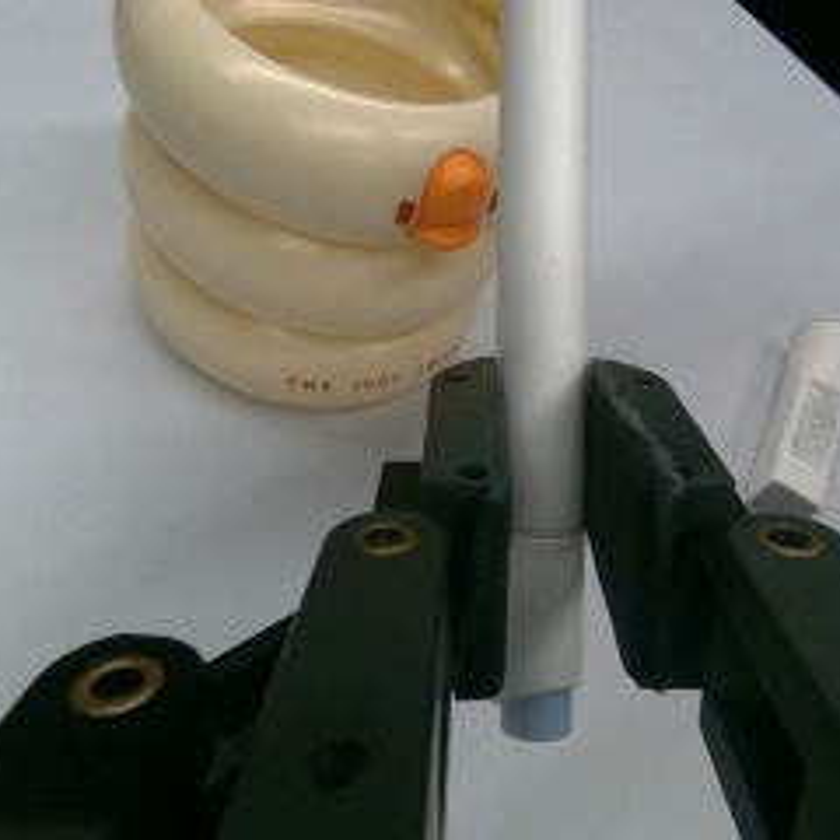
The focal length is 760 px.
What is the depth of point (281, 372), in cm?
19.7
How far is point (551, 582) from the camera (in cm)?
9.4
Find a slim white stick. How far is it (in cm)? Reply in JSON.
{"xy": [537, 439], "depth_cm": 9.5}
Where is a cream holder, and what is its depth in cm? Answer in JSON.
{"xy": [313, 120], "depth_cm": 14.4}
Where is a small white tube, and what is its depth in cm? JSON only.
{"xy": [785, 481], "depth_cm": 23.9}
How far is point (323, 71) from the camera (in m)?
0.214
